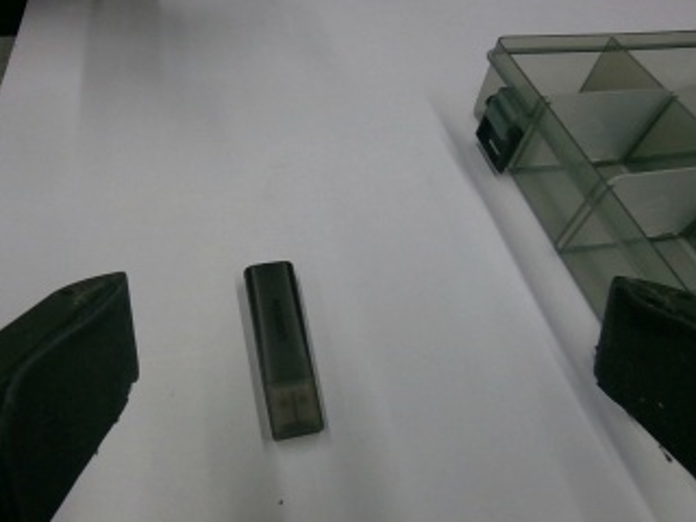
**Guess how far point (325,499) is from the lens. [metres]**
0.137 m

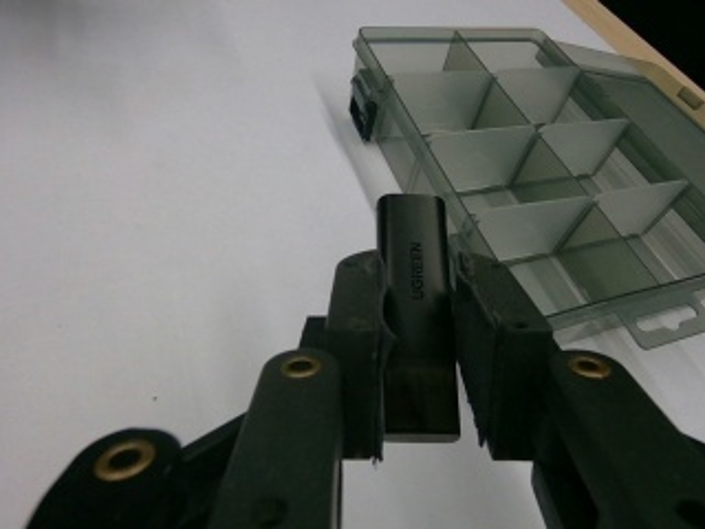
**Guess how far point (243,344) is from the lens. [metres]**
0.188 m

